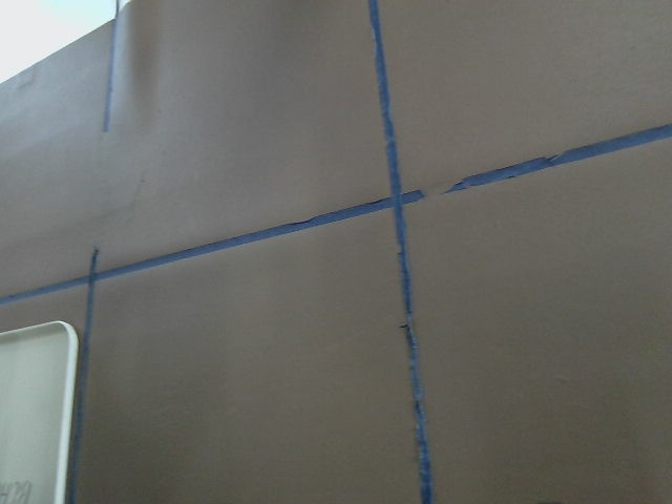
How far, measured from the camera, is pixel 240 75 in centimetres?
56.8

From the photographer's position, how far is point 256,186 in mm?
515

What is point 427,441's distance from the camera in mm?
373

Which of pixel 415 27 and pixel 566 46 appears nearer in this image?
pixel 566 46

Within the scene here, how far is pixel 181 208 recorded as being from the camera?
0.559 m

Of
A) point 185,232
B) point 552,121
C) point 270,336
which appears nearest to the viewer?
point 552,121

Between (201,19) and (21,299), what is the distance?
445 millimetres

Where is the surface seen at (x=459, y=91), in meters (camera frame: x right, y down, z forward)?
(0.109, -0.142, 0.434)

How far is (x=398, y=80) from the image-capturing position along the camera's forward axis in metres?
0.467

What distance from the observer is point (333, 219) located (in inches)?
18.18

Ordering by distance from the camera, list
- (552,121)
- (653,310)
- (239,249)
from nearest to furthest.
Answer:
(653,310) < (552,121) < (239,249)

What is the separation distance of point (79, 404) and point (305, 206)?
0.353 meters

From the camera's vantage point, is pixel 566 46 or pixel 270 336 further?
pixel 270 336

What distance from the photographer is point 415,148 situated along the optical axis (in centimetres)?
44.0

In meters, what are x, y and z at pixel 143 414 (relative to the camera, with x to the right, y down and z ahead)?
(-0.204, 0.172, 0.510)

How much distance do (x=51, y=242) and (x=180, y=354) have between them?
0.294m

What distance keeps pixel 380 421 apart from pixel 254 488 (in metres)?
0.136

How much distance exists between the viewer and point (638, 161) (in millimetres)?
354

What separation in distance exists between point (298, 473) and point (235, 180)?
0.302 metres

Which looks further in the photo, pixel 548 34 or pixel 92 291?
pixel 92 291

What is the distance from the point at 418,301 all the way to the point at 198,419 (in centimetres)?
24.8

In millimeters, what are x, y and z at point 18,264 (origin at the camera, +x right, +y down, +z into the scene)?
(-448, 19, 681)

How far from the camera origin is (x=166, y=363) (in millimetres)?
513
